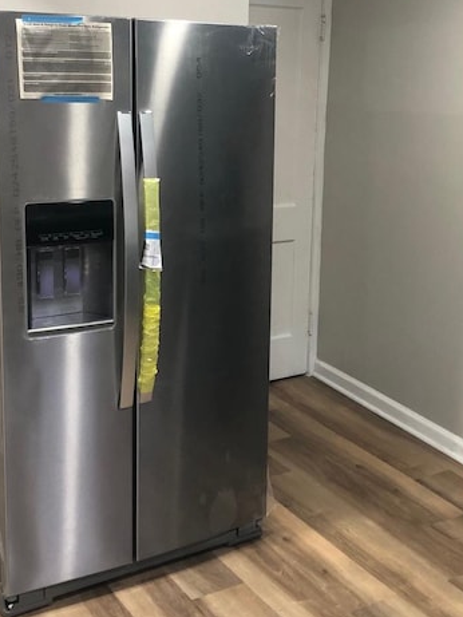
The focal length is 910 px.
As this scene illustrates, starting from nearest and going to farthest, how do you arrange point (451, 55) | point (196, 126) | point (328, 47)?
1. point (196, 126)
2. point (451, 55)
3. point (328, 47)

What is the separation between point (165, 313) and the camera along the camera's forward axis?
2.82 m

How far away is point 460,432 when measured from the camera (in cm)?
387

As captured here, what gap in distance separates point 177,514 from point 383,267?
5.62ft

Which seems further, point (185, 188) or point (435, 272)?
point (435, 272)

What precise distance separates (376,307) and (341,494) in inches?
41.2

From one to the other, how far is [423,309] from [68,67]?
6.87ft

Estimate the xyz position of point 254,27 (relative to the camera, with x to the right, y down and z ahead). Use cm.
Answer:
(7, -87, 275)

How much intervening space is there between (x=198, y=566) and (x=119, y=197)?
1.28 meters

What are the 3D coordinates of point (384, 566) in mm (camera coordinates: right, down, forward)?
(519, 866, 3113)

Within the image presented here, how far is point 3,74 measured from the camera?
2428 mm

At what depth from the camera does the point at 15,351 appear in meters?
2.64

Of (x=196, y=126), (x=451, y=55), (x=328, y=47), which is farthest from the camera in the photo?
(x=328, y=47)

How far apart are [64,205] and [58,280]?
0.74ft

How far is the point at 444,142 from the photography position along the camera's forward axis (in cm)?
373

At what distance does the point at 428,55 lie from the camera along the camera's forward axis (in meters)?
3.77

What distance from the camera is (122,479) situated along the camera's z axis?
289cm

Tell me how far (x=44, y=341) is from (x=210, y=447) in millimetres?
696

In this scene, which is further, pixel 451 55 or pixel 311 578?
pixel 451 55

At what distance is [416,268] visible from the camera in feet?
13.1

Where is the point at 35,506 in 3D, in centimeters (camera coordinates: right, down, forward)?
(-57, 57, 278)

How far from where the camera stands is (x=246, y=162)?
2853mm

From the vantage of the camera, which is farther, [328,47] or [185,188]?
[328,47]
